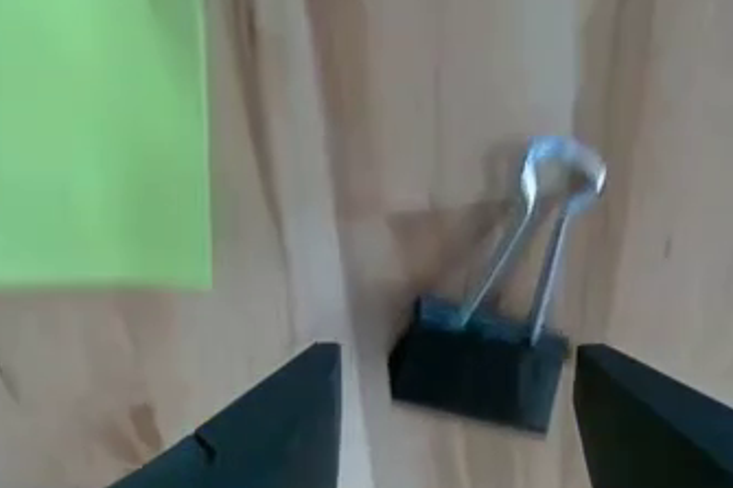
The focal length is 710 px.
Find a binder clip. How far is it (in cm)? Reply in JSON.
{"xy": [478, 359], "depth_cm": 14.1}
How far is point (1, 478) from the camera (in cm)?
15.3
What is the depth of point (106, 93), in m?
0.113
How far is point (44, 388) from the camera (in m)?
0.143
